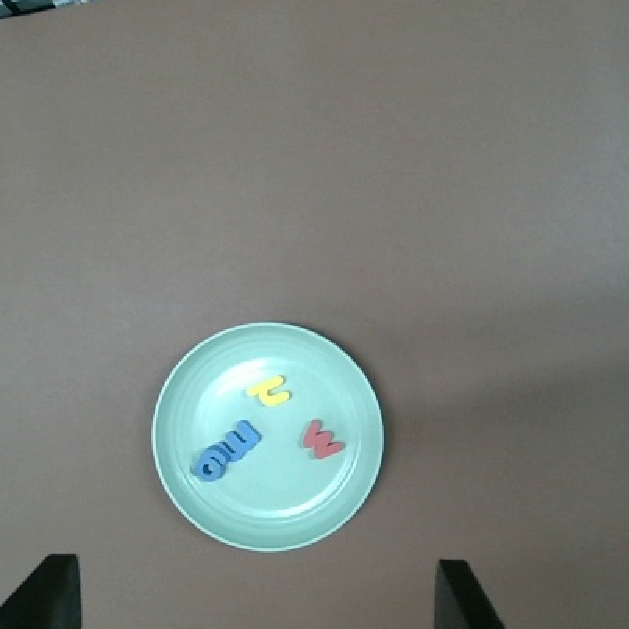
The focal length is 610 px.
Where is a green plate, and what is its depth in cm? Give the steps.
Location: (270, 470)
Endpoints: (153, 437), (383, 437)
Apparent size = 383 - 153 = 230 px
True size ≈ 19.9 cm
Depth = focal length · true size / apparent size = 610 · 19.9 / 230 = 52.8 cm
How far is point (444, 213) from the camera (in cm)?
53.0
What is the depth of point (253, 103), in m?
0.531
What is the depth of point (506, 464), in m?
0.541
